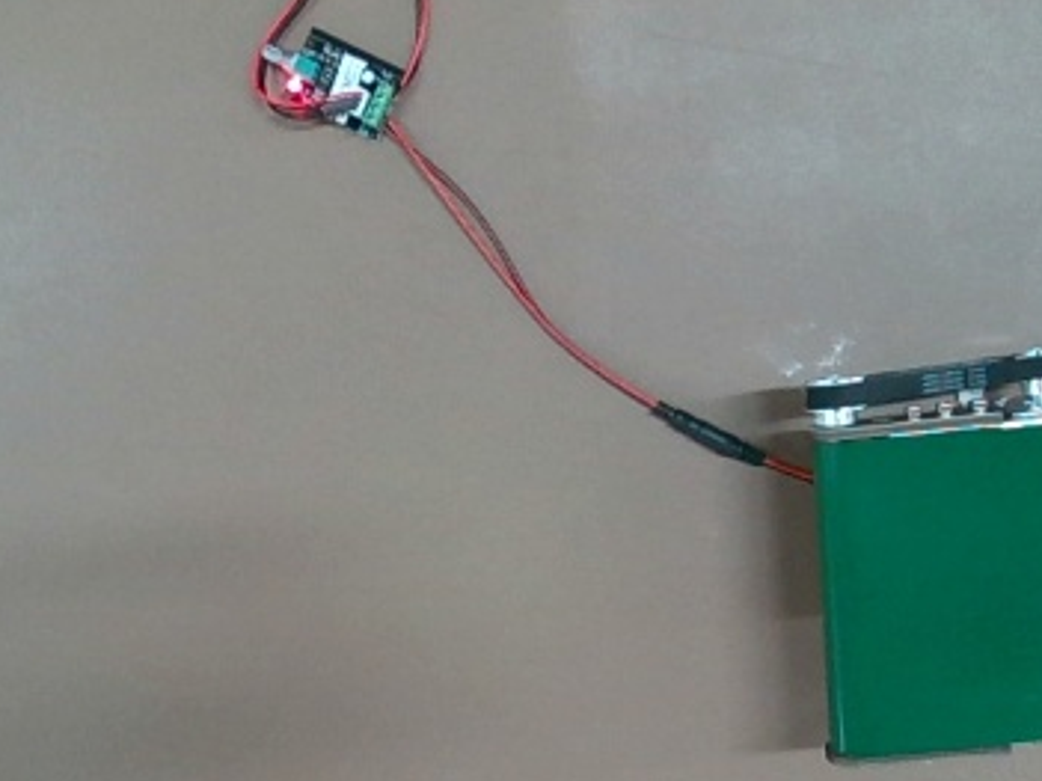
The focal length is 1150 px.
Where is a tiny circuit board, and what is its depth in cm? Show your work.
Pixel: (354, 84)
Opposite edges: (295, 61), (391, 107)
Apparent size = √((391 - 295)² + (107 - 61)²) = 106 px
Actual size ≈ 5.1 cm
Depth = focal length × actual size / apparent size = 1150 × 5.1 / 106 = 55.3 cm
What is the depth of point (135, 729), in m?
0.62
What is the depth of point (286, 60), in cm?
54.5
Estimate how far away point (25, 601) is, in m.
0.61
